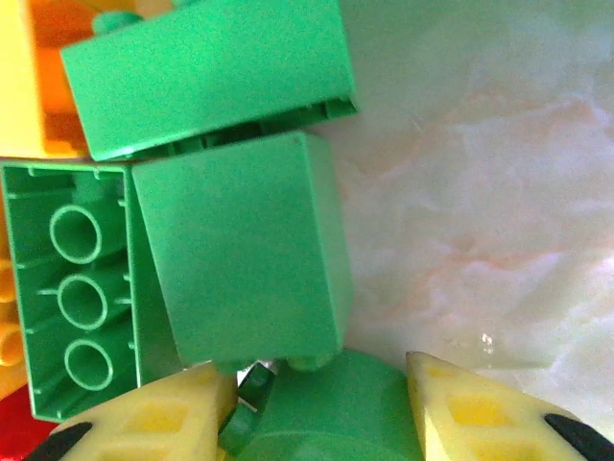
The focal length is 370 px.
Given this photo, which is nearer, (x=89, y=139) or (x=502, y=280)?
(x=89, y=139)

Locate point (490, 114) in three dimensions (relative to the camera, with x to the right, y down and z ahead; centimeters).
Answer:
(4.0, -2.6, 8.2)

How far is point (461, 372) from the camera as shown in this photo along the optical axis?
0.080 metres

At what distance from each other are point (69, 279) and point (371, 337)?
0.243ft

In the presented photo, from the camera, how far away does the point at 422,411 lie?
7.5cm

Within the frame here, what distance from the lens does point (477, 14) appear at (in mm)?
78

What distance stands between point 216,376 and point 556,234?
8.3 centimetres

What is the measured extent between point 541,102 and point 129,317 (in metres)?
0.108

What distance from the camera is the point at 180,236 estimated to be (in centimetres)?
6.7

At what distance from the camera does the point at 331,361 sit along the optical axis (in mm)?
92

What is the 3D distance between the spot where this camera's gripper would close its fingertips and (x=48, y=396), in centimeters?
6.8

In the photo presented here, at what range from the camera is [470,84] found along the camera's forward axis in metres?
0.081

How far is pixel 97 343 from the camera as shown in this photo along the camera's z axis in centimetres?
8.6

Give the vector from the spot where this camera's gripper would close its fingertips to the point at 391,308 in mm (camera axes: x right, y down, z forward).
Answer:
(19, -17, 2)

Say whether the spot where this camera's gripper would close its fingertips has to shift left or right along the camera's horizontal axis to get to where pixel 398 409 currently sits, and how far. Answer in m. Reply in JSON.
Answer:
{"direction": "right", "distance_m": 0.018}

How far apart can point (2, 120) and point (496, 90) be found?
0.324 ft

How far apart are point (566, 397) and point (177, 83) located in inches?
4.39

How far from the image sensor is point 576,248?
0.084m

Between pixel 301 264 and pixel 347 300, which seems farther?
pixel 347 300

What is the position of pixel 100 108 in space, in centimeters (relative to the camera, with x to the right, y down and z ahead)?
(-3.7, -2.2, 6.5)

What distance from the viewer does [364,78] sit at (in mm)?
85

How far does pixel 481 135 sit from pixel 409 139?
0.051ft

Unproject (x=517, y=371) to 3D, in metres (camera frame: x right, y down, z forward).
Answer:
(0.052, 0.035, 0.092)

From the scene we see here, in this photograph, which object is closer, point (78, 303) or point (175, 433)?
point (175, 433)
